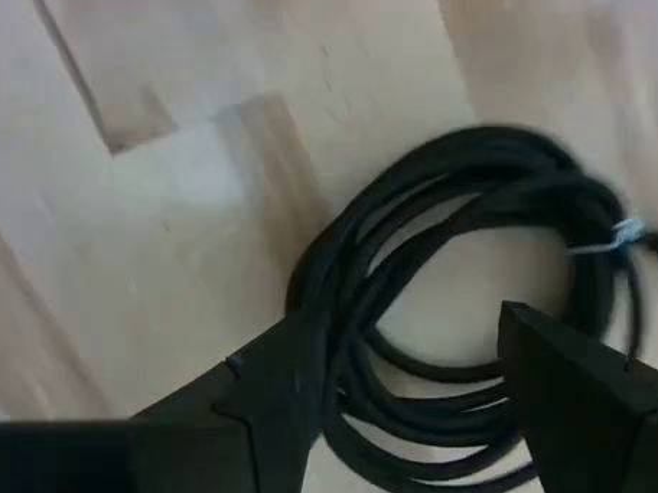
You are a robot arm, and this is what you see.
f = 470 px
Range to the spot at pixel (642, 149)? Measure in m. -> 0.120 meters
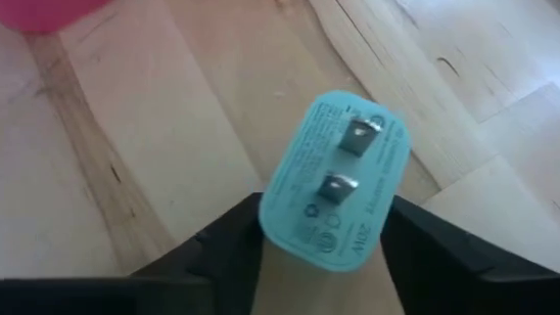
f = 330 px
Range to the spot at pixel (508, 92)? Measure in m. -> 0.136 meters
